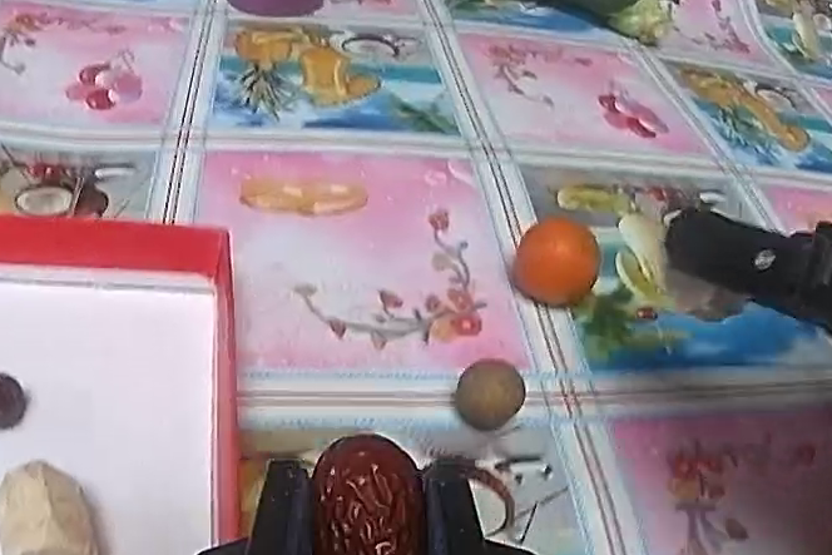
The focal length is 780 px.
(1) Suppose the wrinkly red date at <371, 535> stays put and the small orange at <559, 253> gets nudged toward it. Seen from the camera, does the small orange at <559, 253> slide left or right?
Solution: Left
(2) Judging sizes from this photo as if everything were the same distance away, would you underestimate or overestimate the size of the wrinkly red date relative to the small orange at <559, 253>?
Solution: Overestimate
(3) A robot reported the small orange at <559, 253> as the more distant object compared with the wrinkly red date. Was that report accurate?
Solution: Yes
(4) Which horizontal direction in the camera image points from the wrinkly red date toward the small orange at <559, 253>: left or right?
Solution: Right
(5) Plotting raw top-origin pixel (x, y) centers on a standard y-up chart, which point sits nearer the chart's bottom, the small orange at <559, 253> or the wrinkly red date?
Solution: The small orange
